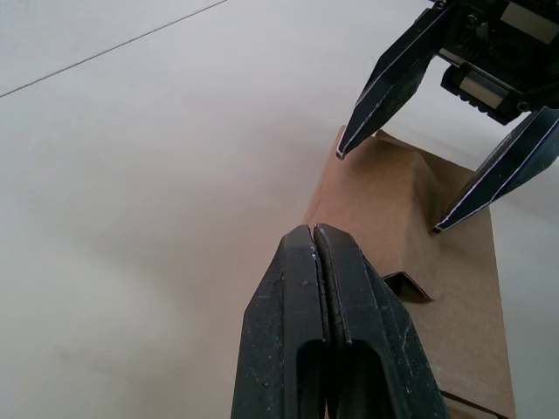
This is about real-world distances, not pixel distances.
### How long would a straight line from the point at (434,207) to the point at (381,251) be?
~0.034 meters

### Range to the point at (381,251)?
~0.102 meters

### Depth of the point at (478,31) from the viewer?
~0.130 meters

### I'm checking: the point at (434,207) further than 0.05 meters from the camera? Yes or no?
yes

